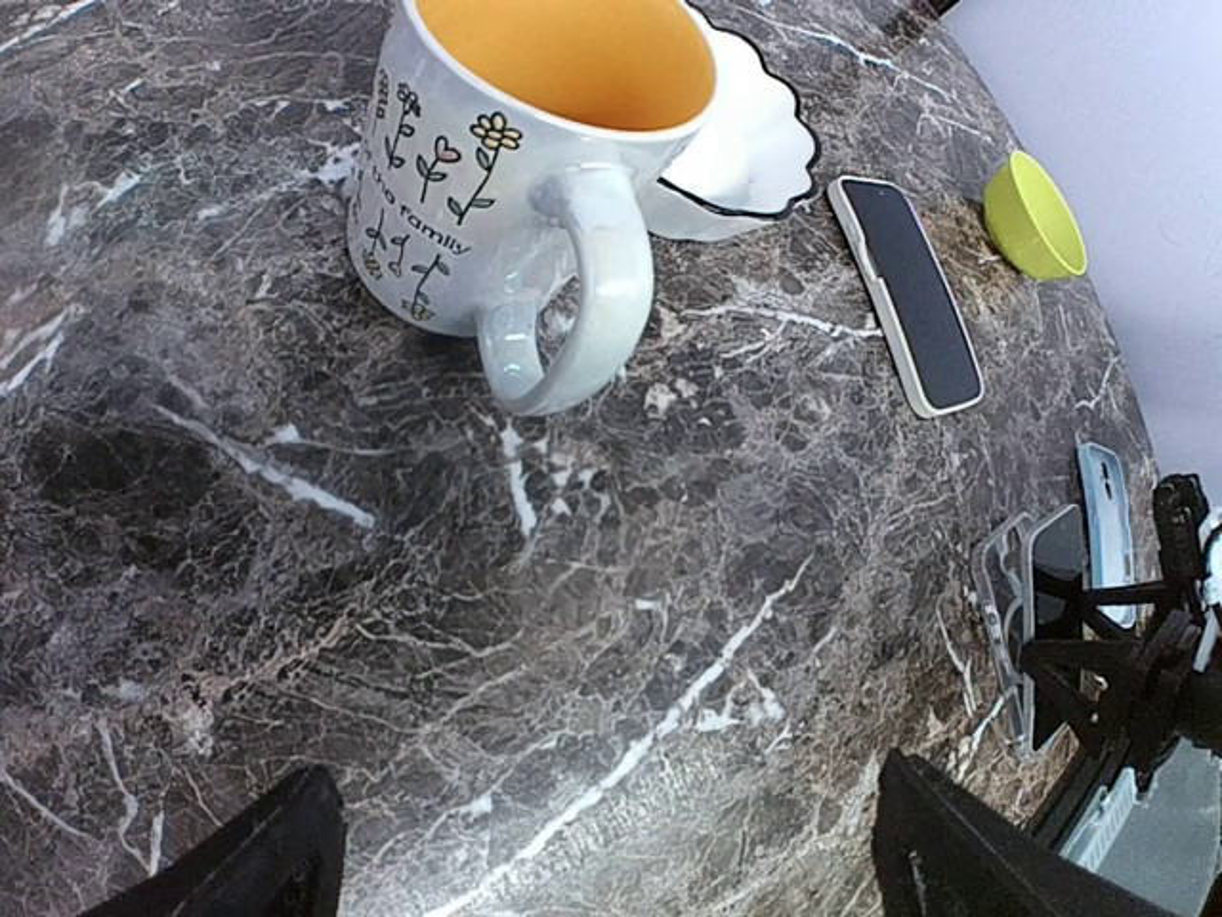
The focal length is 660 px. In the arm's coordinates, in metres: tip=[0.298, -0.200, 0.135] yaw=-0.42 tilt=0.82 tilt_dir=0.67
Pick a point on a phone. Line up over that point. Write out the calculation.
Phone: at (902, 272)
Where the gripper would land: (442, 724)
Error right in the image ~ 0.246 m
Error up in the image ~ 0.228 m
Image right, in the arm's axes = (cos(yaw), sin(yaw)) = (cos(-0.42), sin(-0.42)) = (0.913, -0.408)
Image up, in the arm's axes = (-sin(yaw), cos(yaw)) = (0.408, 0.913)
Move = error right * image right + error up * image up = 0.246 * (0.913, -0.408) + 0.228 * (0.408, 0.913) = (0.318, 0.108) m
Target = tip + move = (0.298, -0.200) + (0.318, 0.108) = (0.616, -0.092) m
Distance to move = sqrt(0.318**2 + 0.108**2) = 0.336 m
Already lined up (within 0.02 m)? 0.336 >= 0.02, so no
